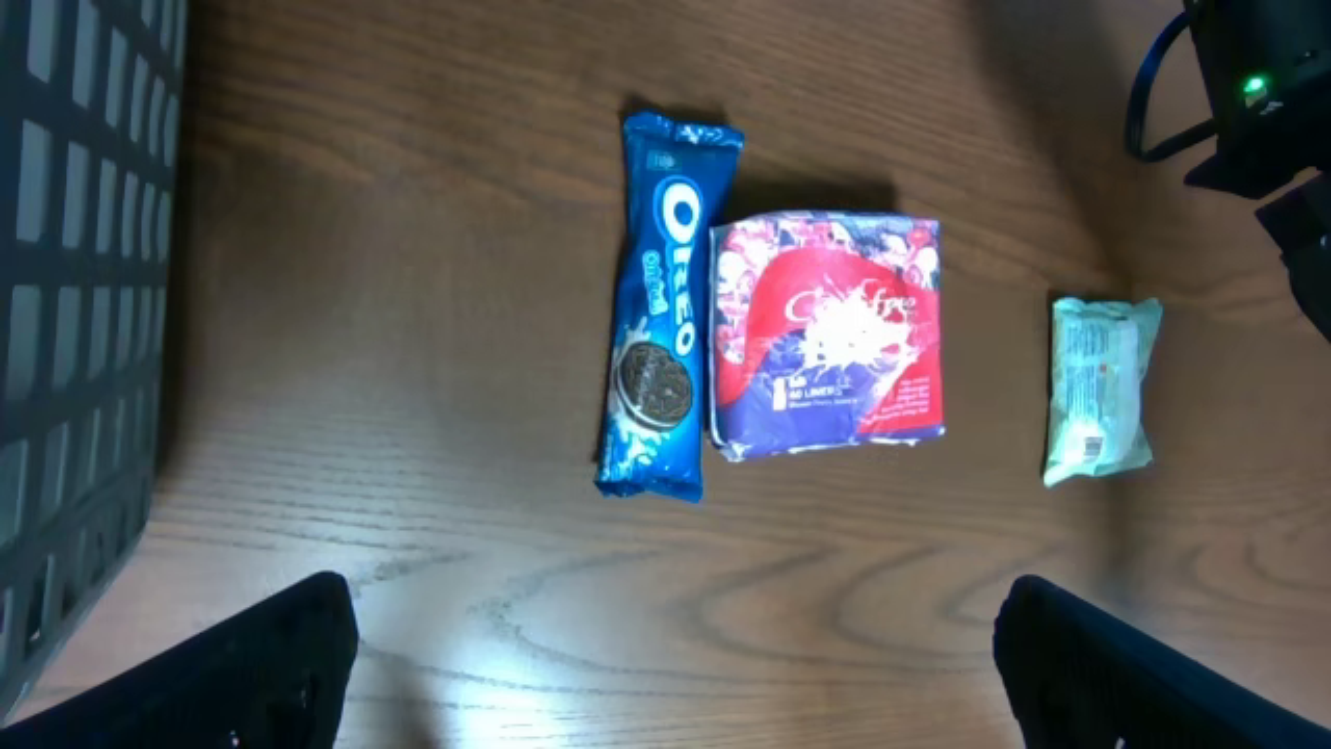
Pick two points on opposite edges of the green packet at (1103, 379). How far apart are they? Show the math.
Real span ≈ 12.1 cm
Edges: (1098, 475), (1107, 303)
Span in the image = sqrt((1107 - 1098)^2 + (475 - 303)^2) = 172 px
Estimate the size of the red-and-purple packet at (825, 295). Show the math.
Real span ≈ 11.9 cm
Edges: (824, 212), (827, 445)
Span in the image = sqrt((827 - 824)^2 + (445 - 212)^2) = 233 px
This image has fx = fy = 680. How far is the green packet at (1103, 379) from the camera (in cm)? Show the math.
Depth = focal length * real span / span in the image = 680 * 12.1 / 172 = 47.8 cm
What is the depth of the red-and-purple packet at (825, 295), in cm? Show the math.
Depth = focal length * real span / span in the image = 680 * 11.9 / 233 = 34.7 cm
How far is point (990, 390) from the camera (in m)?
0.454
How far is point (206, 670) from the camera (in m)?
0.068
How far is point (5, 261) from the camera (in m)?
0.154
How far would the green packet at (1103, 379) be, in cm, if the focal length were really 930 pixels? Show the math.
Depth = focal length * real span / span in the image = 930 * 12.1 / 172 = 65.4 cm
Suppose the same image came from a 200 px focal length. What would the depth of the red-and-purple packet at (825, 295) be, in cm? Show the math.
Depth = focal length * real span / span in the image = 200 * 11.9 / 233 = 10.2 cm
